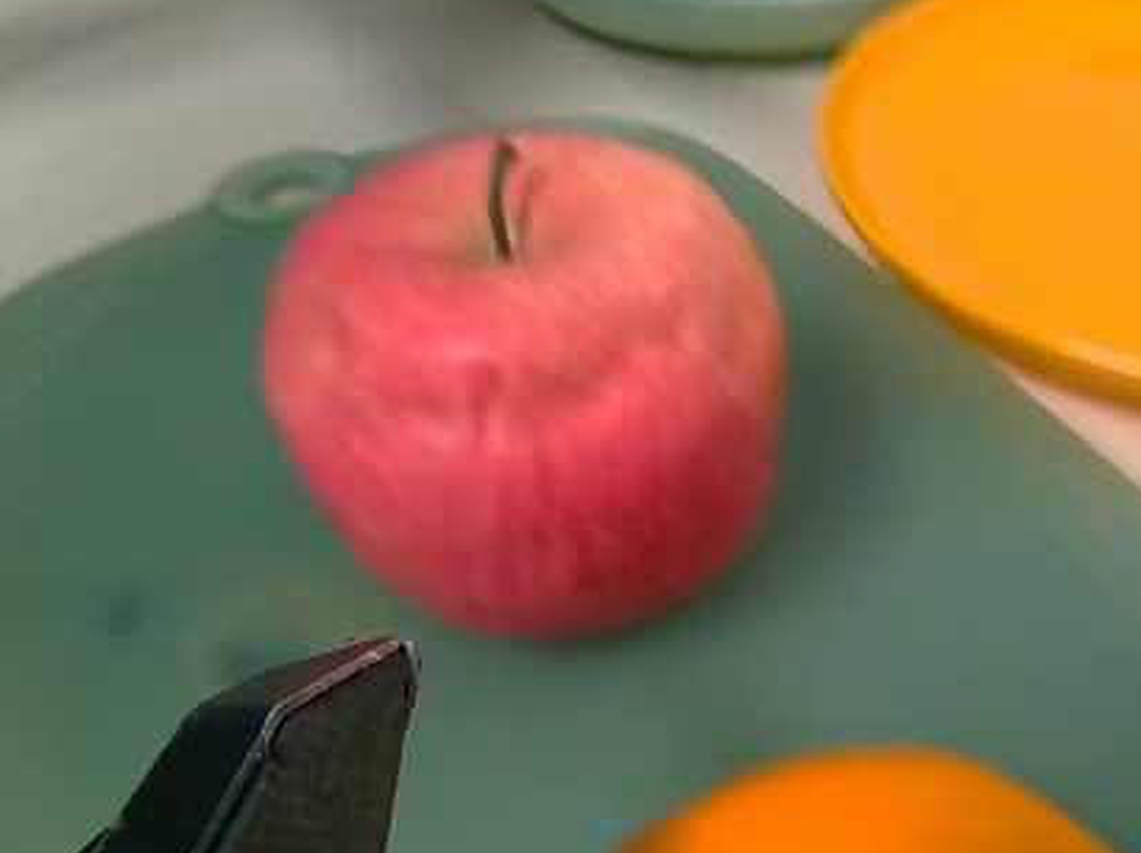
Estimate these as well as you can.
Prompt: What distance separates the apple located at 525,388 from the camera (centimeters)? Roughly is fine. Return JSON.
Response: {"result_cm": 14}

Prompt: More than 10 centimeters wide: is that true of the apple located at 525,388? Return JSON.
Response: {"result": false}

